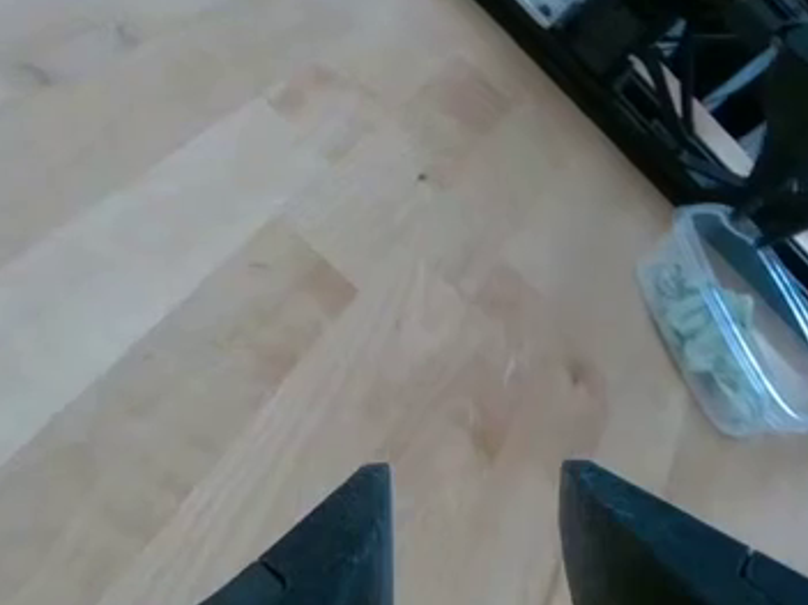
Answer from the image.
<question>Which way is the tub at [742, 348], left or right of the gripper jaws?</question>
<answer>right</answer>
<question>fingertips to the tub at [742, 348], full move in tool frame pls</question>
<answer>Right: 17.7 centimetres, down: 8.1 centimetres and forward: 29.2 centimetres.</answer>
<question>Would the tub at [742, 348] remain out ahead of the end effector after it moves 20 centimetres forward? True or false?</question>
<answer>True.</answer>
